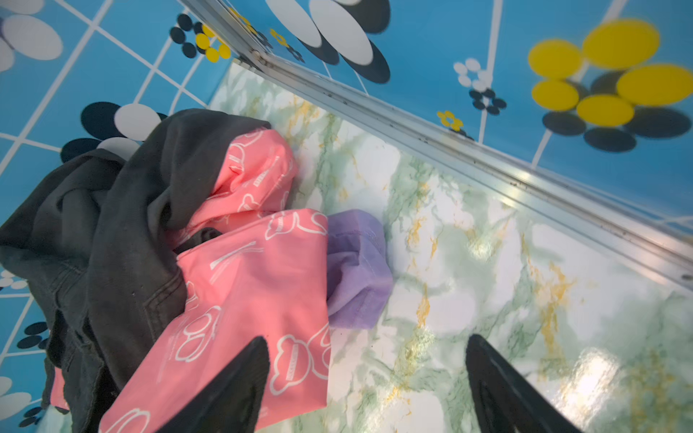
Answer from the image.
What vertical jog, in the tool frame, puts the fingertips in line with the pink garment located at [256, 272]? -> 2.9 centimetres down
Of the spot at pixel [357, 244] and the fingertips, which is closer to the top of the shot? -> the spot at pixel [357, 244]
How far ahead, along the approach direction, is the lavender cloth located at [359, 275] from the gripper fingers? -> 9.8 centimetres
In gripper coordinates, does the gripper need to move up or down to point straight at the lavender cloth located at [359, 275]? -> down
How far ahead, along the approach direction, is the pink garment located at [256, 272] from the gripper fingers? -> 7.6 centimetres
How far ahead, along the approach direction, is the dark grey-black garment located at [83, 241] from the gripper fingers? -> 19.0 centimetres
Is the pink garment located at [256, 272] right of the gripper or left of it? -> left
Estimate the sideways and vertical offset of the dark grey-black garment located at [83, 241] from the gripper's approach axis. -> 34.1 centimetres left and 7.7 centimetres down
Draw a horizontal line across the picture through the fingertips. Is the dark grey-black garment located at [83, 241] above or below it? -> above
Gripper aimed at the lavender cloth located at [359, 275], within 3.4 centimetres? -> nope
